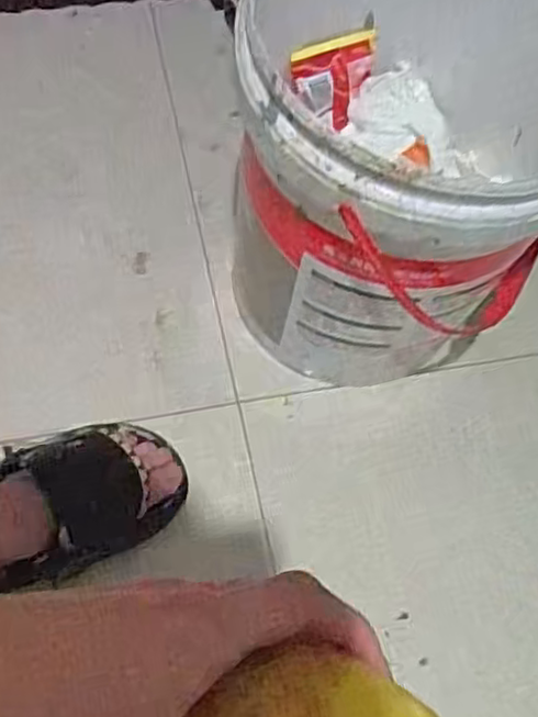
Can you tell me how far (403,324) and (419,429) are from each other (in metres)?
0.203

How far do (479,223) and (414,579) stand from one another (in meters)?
0.413

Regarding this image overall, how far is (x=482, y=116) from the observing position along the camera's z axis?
811 millimetres

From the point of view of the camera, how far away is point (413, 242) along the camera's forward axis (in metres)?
0.548

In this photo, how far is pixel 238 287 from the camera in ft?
2.898

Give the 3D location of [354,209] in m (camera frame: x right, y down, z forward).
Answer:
(0.059, -0.104, 0.535)

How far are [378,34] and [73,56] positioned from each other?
0.453 m

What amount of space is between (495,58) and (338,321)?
307 mm

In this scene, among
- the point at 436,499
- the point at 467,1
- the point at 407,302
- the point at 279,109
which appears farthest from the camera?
the point at 436,499

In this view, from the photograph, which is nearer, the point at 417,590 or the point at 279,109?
the point at 279,109

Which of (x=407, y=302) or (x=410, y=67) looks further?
(x=410, y=67)

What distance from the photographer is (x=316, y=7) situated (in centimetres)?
70.5

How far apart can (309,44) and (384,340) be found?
0.290 meters

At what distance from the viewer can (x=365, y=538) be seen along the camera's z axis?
0.804 meters

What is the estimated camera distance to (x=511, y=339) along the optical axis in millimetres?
873

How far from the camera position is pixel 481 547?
0.800m

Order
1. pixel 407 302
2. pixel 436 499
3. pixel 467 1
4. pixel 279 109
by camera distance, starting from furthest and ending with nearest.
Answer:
pixel 436 499
pixel 467 1
pixel 407 302
pixel 279 109

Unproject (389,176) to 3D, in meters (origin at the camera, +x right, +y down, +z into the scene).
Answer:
(0.079, -0.120, 0.508)

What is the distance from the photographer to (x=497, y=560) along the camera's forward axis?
79.4 cm

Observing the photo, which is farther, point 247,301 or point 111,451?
point 247,301

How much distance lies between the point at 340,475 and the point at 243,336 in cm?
18.9

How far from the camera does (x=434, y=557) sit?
2.611ft

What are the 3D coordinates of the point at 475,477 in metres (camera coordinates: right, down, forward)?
(0.229, 0.133, 0.830)
